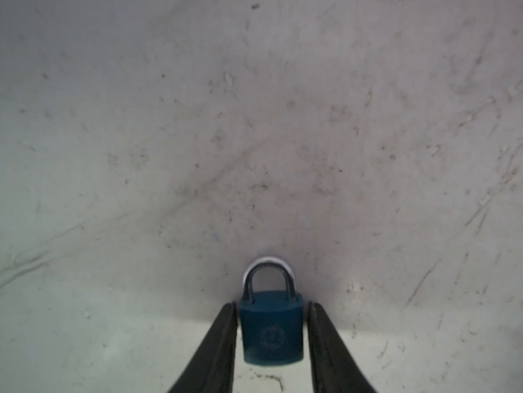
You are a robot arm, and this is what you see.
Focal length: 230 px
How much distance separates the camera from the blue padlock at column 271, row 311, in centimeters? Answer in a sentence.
In this image, the depth of the blue padlock at column 271, row 311 is roughly 8.7 cm.

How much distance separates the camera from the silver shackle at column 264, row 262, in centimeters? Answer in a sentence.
In this image, the depth of the silver shackle at column 264, row 262 is roughly 9.2 cm.

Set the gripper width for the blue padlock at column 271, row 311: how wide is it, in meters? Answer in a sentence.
The physical width of the blue padlock at column 271, row 311 comes out to 0.025 m.

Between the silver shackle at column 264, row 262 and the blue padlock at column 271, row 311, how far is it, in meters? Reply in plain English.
Straight-line distance, the blue padlock at column 271, row 311 to the silver shackle at column 264, row 262: 0.017 m.

